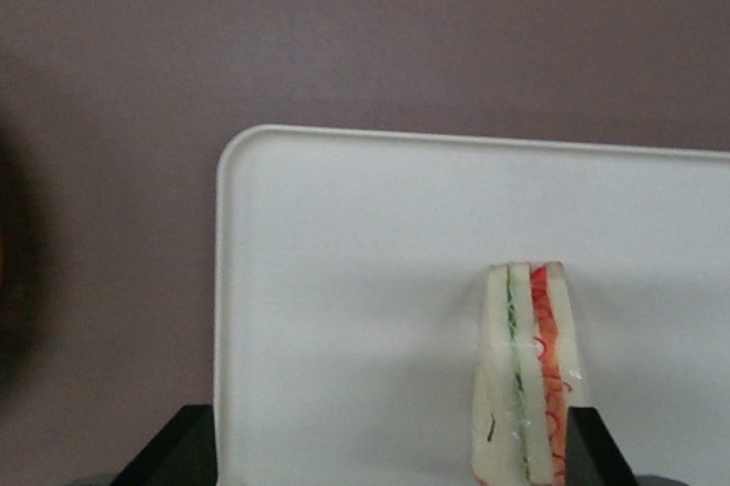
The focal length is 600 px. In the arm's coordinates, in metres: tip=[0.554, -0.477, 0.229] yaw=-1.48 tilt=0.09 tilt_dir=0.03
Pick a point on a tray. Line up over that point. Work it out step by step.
Tray: pixel (359, 238)
Spot straight below the gripper: (417, 278)
Gap right in the picture ≈ -0.038 m
Gap up in the picture ≈ 0.027 m
Picture right, in the arm's axes = (cos(yaw), sin(yaw)) = (cos(-1.48), sin(-1.48)) = (0.091, -0.996)
Picture up, in the arm's axes = (-sin(yaw), cos(yaw)) = (0.996, 0.091)
Move = gap right * picture right + gap up * picture up = -0.038 * (0.091, -0.996) + 0.027 * (0.996, 0.091) = (0.023, 0.040) m
Target = tip + move = (0.554, -0.477) + (0.023, 0.040) = (0.577, -0.437) m
Length of the move = sqrt(0.023^2 + 0.040^2) = 0.046 m
Lined up to begin with (within 0.02 m)? 0.046 >= 0.02, so no
